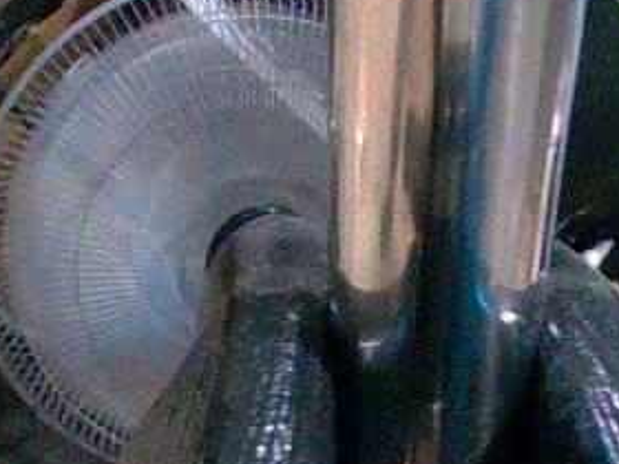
Is the surface at (330, 376) or is the surface at (87, 438) the farther one from the camera?

Farther: the surface at (87, 438)

Along the viewing direction, how far away is the surface at (536, 330)?

It's about 2.9 inches away.

Determine whether the surface at (162, 272) is located at a distance greater than 18 inches from the camera. (yes/no)

Yes.

Less than 3.9 inches from the camera: is that where the surface at (434, 250) is? (yes/no)

Yes.

